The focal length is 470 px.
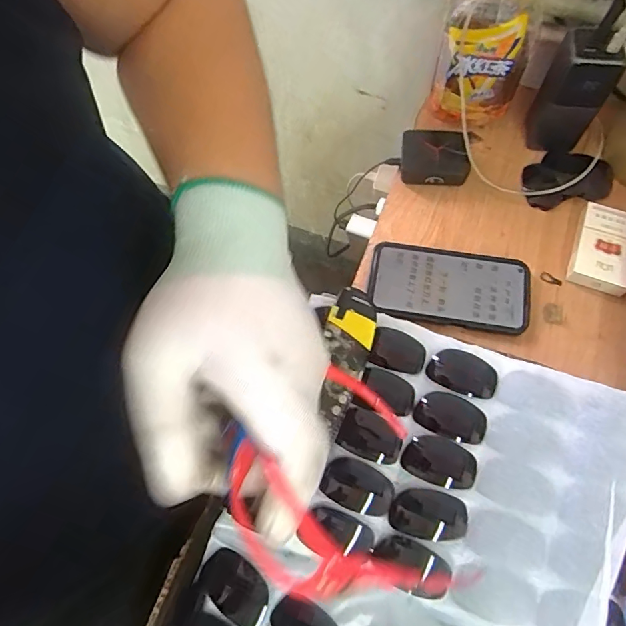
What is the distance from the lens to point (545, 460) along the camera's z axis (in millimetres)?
349

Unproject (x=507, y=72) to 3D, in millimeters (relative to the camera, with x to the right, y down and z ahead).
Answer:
(203, -252, 471)

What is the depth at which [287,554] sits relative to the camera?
14.57 inches

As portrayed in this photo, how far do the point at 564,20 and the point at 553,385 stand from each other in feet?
1.312

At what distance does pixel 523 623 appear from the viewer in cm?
32.2

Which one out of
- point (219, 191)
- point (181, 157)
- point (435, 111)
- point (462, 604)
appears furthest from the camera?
point (435, 111)

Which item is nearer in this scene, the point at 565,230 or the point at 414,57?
the point at 565,230

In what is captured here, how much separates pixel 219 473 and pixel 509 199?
1.471 feet

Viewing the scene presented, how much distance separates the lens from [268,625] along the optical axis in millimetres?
339

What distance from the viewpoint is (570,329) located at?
0.472 m

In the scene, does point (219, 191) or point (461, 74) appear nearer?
point (219, 191)

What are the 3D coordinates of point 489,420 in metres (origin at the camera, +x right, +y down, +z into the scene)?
(0.137, 0.083, 0.365)

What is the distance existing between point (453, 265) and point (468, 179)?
0.370 ft

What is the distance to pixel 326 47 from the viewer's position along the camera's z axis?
0.657 m

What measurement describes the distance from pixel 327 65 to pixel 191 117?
1.695ft

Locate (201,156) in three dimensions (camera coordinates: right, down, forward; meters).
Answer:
(-0.061, -0.086, 0.259)

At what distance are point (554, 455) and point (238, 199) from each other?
0.295 meters

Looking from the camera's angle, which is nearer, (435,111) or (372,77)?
(435,111)

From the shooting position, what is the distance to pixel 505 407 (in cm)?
36.5

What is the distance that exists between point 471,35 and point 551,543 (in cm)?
44.0

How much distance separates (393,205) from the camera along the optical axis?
528 mm

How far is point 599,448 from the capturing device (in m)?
0.342

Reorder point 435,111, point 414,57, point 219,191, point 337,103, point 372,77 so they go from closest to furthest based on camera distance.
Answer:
point 219,191 → point 435,111 → point 414,57 → point 372,77 → point 337,103
